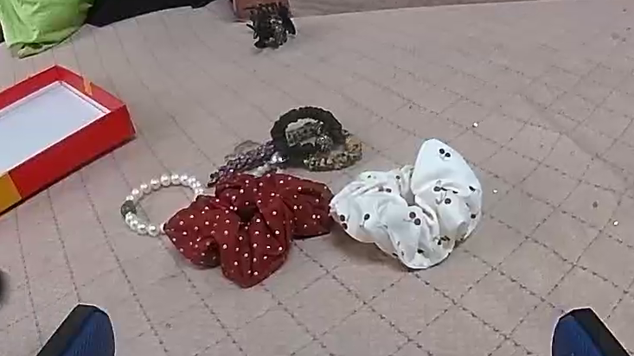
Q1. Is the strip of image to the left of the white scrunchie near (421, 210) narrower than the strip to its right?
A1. No.

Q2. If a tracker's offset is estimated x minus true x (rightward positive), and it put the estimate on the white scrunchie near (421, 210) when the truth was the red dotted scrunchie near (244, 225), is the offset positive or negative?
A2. Positive.

